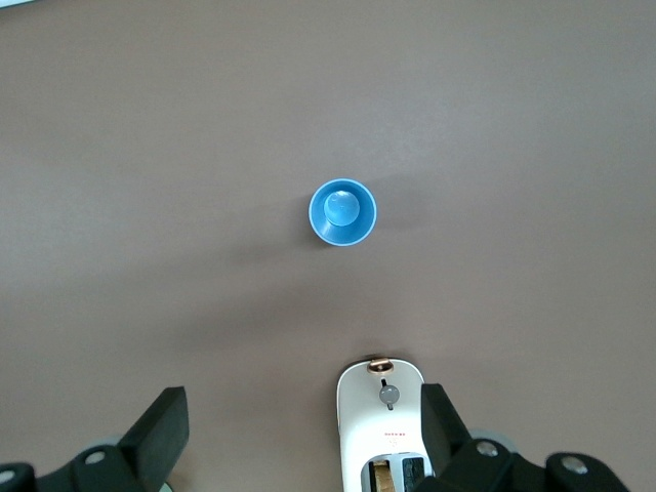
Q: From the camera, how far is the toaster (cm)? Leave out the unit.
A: 50
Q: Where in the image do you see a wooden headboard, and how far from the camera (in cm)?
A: not in view
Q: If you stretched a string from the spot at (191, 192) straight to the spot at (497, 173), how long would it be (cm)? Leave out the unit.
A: 45
